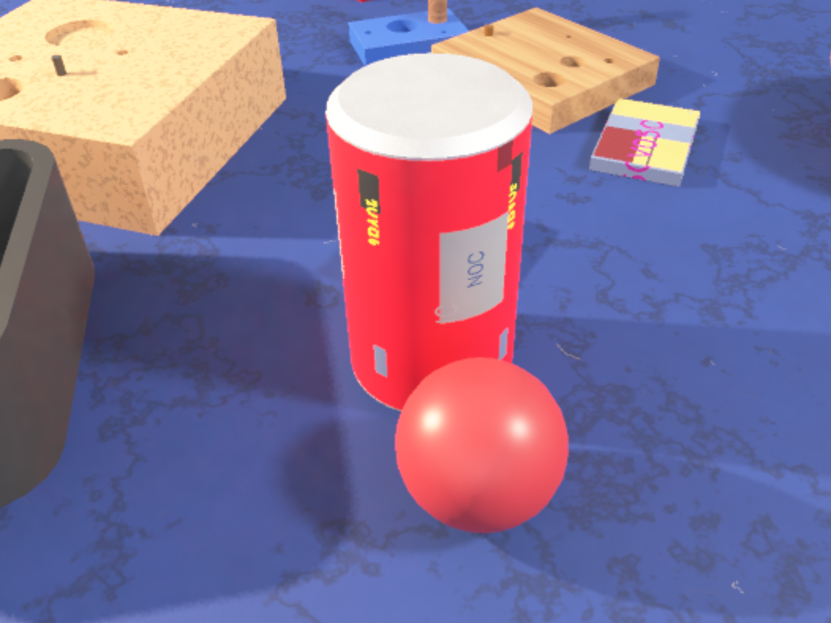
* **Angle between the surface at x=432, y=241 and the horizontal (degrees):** 90
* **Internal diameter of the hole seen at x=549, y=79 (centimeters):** 2.0
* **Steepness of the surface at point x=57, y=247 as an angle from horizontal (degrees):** 90
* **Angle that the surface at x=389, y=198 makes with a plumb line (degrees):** 0
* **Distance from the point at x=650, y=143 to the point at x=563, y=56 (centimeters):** 10.0
